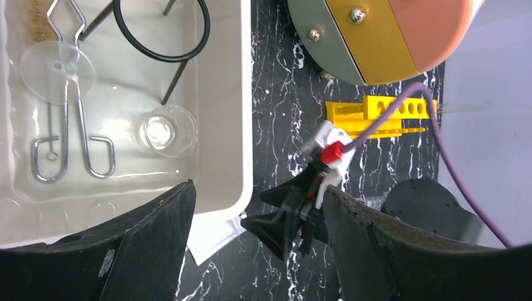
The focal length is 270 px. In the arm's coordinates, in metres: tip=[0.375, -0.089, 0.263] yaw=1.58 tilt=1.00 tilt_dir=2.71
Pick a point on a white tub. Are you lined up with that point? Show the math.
White tub: at (47, 210)
Going straight down, the gripper lands at: (155, 164)
Gap right in the image ≈ -0.106 m
Gap up in the image ≈ -0.036 m
Image right, in the arm's axes = (cos(yaw), sin(yaw)) = (cos(1.58), sin(1.58)) = (-0.009, 1.000)
Image up, in the arm's axes = (-sin(yaw), cos(yaw)) = (-1.000, -0.009)
Move = gap right × image right + gap up × image up = -0.106 × (-0.009, 1.000) + (-0.036) × (-1.000, -0.009) = (0.037, -0.106) m
Goal = tip + move = (0.375, -0.089) + (0.037, -0.106) = (0.412, -0.195) m
Distance to move = √(0.037² + (-0.106)²) = 0.112 m
Lined up (within 0.02 m)? 0.112 ≥ 0.02, so no
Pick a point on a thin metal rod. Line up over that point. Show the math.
Thin metal rod: at (183, 63)
Going straight down, the gripper lands at: (155, 164)
Gap right in the image ≈ 0.002 m
Gap up in the image ≈ 0.102 m
Image right, in the arm's axes = (cos(yaw), sin(yaw)) = (cos(1.58), sin(1.58)) = (-0.009, 1.000)
Image up, in the arm's axes = (-sin(yaw), cos(yaw)) = (-1.000, -0.009)
Move = gap right × image right + gap up × image up = 0.002 × (-0.009, 1.000) + 0.102 × (-1.000, -0.009) = (-0.102, 0.001) m
Goal = tip + move = (0.375, -0.089) + (-0.102, 0.001) = (0.273, -0.088) m
Distance to move = √((-0.102)² + 0.001²) = 0.102 m
Lined up before moving (within 0.02 m)? 0.102 ≥ 0.02, so no
